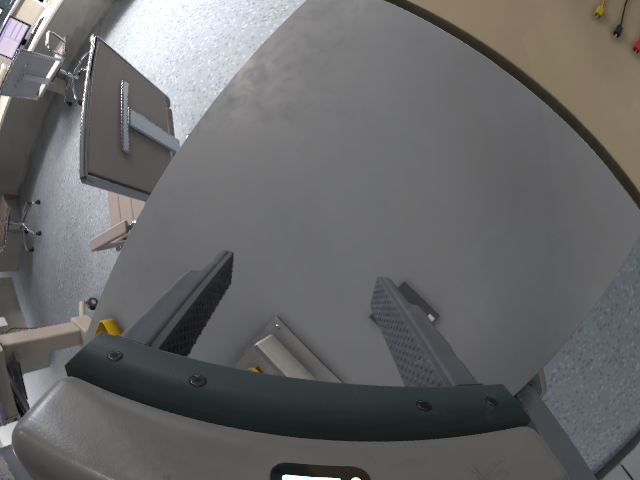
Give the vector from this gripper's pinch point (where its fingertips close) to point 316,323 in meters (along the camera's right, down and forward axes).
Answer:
(0.007, 0.084, 0.185)

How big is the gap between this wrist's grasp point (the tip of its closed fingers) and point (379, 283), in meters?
0.052

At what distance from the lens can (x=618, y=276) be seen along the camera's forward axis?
2.806ft

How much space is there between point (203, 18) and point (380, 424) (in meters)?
2.316

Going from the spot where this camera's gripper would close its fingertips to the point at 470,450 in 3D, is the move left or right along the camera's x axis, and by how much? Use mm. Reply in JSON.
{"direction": "right", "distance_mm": 46}

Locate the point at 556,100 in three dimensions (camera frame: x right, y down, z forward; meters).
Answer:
(0.329, -0.194, 0.291)

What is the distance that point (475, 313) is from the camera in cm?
32.9

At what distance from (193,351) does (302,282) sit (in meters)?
0.244

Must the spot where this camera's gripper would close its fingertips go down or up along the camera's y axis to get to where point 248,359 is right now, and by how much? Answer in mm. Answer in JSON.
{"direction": "down", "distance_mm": 124}

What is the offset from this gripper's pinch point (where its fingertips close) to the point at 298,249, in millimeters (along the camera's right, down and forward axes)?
(-18, -15, 194)

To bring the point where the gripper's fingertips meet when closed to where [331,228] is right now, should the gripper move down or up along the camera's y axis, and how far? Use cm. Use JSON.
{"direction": "up", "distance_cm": 4.3}

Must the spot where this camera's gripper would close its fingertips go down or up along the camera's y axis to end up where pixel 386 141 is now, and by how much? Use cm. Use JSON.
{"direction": "up", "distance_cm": 15.5}

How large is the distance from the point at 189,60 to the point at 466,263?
1992mm

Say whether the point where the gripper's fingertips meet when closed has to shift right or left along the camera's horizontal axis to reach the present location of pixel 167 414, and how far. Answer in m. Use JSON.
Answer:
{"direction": "left", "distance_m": 0.021}

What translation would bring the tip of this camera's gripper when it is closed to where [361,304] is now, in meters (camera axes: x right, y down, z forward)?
(0.064, 0.054, 0.167)

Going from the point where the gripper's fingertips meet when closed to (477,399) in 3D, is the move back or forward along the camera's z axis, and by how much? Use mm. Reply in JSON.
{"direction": "back", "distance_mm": 135}

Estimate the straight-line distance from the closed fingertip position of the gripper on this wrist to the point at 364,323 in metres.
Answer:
0.196

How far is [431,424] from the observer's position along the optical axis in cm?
6.1

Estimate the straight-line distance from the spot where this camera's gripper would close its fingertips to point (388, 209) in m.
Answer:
0.197

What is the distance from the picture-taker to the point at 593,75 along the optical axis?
0.263 meters
